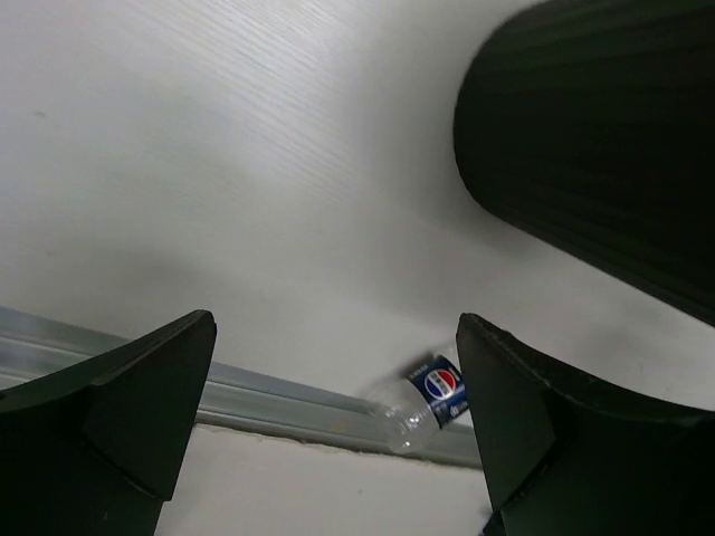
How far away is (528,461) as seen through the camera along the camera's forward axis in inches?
3.47

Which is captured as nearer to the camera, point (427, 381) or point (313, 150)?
point (313, 150)

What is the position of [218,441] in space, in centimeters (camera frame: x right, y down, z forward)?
(-11.3, 14.6, 37.7)

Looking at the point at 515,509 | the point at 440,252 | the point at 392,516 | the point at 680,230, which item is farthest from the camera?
the point at 392,516

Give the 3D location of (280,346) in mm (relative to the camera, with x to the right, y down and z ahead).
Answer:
(-58, 63, 372)

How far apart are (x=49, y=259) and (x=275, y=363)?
0.184m

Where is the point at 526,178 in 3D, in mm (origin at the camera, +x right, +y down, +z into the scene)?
(119, -63, 291)

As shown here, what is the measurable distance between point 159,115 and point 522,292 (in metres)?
0.364

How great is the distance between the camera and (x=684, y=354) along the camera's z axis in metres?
0.592

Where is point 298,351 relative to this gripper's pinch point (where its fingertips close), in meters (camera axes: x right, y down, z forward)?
(-0.038, 0.052, 0.231)

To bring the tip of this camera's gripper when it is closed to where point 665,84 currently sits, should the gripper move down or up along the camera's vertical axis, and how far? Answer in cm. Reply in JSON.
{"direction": "up", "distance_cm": 10.0}

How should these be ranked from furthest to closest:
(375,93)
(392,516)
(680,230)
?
(392,516) > (375,93) > (680,230)

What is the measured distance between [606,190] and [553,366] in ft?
0.585

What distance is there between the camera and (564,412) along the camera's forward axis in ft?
0.240

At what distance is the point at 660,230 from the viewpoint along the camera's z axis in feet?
0.682

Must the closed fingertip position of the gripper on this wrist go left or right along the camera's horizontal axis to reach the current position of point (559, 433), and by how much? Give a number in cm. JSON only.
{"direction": "right", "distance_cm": 4.2}

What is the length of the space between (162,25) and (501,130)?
230 millimetres

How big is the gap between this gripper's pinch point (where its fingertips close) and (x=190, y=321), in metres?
0.046

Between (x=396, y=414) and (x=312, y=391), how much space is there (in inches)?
3.08

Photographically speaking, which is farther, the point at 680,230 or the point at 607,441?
the point at 680,230

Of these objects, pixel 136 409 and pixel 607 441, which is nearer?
pixel 607 441

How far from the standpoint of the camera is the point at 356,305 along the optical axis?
0.384 meters

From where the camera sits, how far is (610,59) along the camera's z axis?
0.222 meters

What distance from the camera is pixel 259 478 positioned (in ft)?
1.330

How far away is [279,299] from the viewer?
14.03 inches

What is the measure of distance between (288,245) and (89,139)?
5.88 inches

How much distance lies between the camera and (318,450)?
1.381 ft
